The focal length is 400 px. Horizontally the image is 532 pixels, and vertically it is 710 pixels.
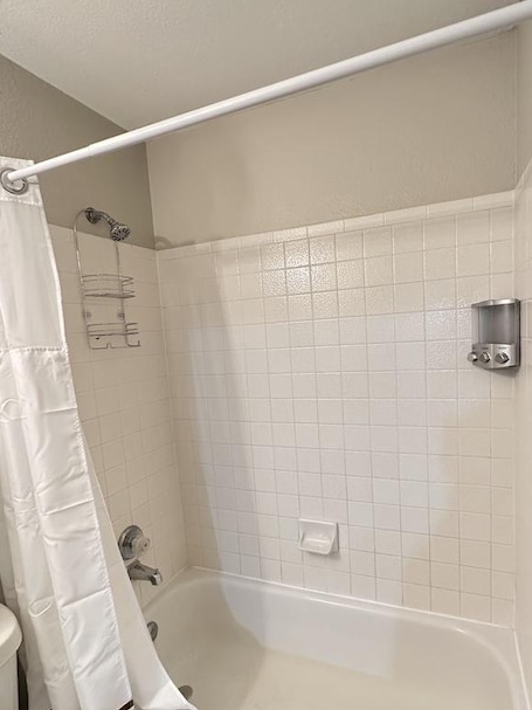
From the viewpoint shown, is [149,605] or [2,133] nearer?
[2,133]

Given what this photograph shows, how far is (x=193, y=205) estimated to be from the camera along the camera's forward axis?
1788mm

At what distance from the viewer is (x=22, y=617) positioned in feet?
3.59

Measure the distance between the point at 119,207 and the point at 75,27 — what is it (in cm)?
58

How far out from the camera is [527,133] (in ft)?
3.62

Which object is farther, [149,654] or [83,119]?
[83,119]

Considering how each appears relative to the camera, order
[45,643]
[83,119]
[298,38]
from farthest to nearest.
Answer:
[83,119] > [298,38] > [45,643]

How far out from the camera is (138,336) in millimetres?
1738

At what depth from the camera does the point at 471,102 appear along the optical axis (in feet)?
4.35

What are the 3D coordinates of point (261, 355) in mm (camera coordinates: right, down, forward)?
(-12, 8, 1685)

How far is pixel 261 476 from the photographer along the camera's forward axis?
5.63 ft

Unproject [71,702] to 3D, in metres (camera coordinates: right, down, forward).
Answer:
(-0.52, 0.93, 1.06)

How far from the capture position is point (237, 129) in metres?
1.68

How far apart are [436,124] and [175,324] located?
1258mm

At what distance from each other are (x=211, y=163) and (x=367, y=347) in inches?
39.4

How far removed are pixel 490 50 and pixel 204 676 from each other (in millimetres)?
2486

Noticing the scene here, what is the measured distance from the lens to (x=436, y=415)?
55.2 inches

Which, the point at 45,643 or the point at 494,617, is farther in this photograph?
the point at 494,617

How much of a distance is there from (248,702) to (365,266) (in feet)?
5.59

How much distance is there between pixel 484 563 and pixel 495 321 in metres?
0.86

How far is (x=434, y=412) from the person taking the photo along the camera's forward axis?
1.40 metres

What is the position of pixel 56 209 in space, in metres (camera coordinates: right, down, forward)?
(-0.69, -0.48, 1.44)

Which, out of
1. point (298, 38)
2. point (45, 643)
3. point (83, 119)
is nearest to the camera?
point (45, 643)
